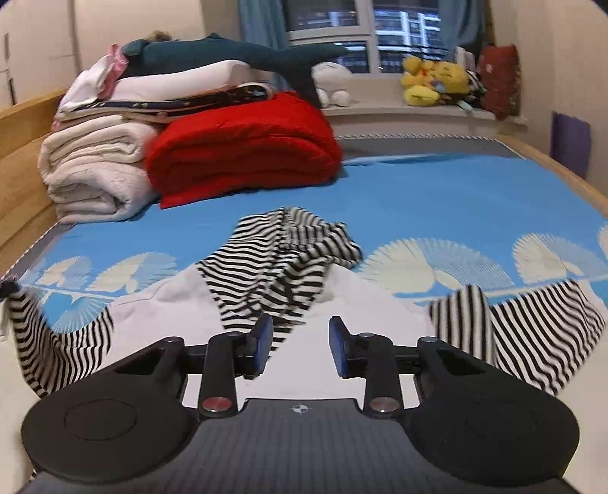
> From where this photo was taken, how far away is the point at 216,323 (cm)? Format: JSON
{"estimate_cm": 39.2}
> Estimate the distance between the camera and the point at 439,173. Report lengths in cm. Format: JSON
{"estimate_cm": 74.8}
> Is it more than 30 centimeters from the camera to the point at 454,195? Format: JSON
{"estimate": true}
